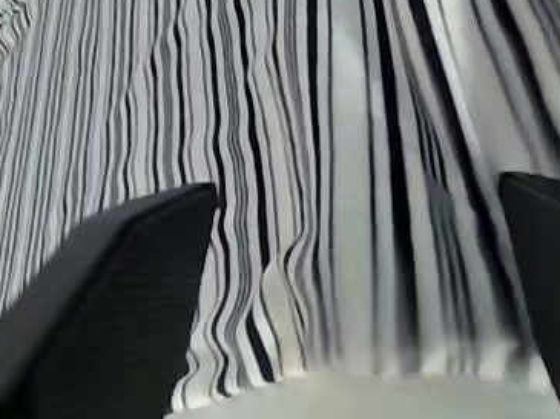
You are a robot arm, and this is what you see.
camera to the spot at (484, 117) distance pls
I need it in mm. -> 98 millimeters.
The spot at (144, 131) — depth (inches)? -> 7.8 inches.
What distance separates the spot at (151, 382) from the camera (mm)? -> 76 millimeters.
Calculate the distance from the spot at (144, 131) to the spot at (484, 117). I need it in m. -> 0.143 meters.
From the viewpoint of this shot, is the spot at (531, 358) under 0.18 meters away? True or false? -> True.
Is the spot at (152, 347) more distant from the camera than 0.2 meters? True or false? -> False.
